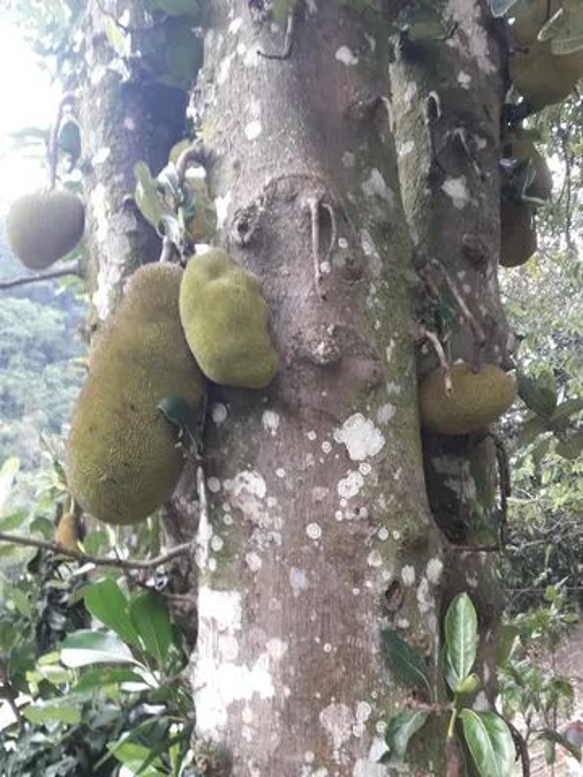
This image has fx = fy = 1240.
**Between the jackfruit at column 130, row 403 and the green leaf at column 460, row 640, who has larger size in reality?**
The jackfruit.

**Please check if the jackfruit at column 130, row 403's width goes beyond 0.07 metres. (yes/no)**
Yes.

